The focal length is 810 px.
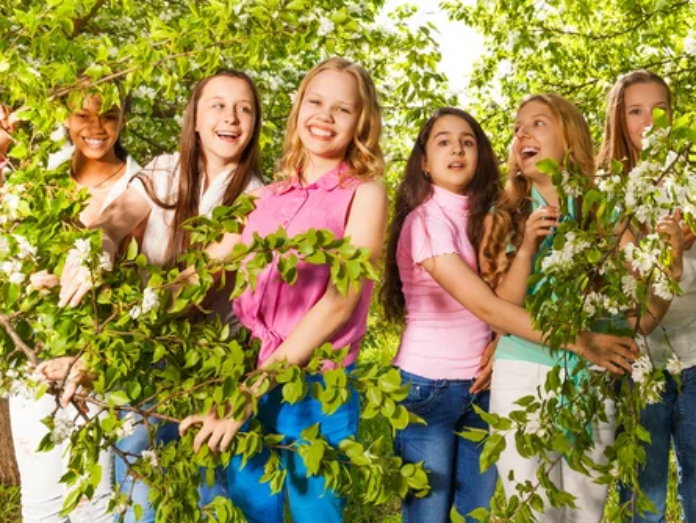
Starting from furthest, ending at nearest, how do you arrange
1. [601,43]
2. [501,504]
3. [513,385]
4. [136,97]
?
[601,43], [136,97], [513,385], [501,504]

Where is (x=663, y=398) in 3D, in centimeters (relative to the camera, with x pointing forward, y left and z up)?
(294, -115, -50)

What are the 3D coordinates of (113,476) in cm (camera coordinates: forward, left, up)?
(288, 84, -77)

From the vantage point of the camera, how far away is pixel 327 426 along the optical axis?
234cm

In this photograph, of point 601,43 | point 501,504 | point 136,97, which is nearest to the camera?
point 501,504

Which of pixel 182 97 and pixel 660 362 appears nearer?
pixel 660 362

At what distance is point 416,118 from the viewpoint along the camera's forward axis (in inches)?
123

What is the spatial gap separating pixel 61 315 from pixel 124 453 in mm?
366

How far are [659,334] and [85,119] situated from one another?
222 cm

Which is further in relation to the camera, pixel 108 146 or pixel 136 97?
pixel 136 97

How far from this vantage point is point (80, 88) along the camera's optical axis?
222 cm

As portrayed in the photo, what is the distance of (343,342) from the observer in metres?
2.38

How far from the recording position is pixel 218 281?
8.22 ft

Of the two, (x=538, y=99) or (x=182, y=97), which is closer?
(x=538, y=99)

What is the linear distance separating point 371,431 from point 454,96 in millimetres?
3258

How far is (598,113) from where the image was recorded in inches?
215

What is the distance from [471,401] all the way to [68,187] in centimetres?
159

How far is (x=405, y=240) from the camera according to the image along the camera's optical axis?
116 inches

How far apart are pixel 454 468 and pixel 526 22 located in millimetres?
4149

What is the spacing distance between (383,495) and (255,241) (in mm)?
640

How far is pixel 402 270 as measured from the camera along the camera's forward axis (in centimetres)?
298

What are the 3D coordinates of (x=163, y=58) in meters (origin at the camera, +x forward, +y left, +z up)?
(2.37, 0.54, 0.60)

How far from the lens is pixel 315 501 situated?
92.3 inches
